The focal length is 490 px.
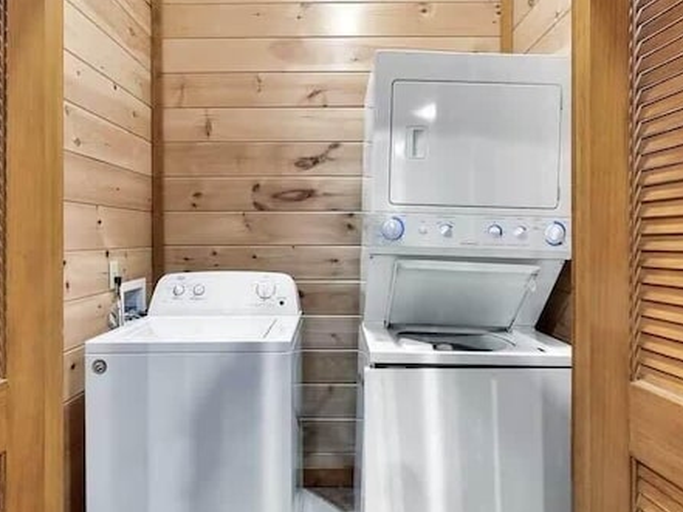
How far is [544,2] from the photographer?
6.32ft

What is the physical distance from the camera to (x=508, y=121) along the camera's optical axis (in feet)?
5.44

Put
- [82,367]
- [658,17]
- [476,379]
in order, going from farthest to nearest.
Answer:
[82,367] → [476,379] → [658,17]

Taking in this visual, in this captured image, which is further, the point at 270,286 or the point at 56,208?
the point at 270,286

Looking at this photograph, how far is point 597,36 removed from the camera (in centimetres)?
103

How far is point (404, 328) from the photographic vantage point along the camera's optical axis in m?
1.92

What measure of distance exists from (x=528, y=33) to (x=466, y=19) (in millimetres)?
376

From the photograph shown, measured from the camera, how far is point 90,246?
178 cm

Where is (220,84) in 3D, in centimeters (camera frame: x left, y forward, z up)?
(59, 239, 84)

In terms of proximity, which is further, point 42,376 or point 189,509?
point 189,509

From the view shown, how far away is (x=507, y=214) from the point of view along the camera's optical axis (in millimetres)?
1657

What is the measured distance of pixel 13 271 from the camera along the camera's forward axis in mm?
1026

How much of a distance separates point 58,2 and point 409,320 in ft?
4.88

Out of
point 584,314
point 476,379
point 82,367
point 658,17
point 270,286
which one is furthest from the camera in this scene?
point 270,286

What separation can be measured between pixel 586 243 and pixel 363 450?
0.92 m

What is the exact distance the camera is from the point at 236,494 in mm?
1557

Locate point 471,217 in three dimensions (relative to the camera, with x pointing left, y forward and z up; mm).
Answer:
(-442, 1653, 132)

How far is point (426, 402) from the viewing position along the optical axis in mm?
1480

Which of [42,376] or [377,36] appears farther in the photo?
[377,36]

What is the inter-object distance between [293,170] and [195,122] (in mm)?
533

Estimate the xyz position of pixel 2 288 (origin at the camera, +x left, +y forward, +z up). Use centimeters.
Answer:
(70, 101, -7)

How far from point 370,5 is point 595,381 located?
2.03 meters

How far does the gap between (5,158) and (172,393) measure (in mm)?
851
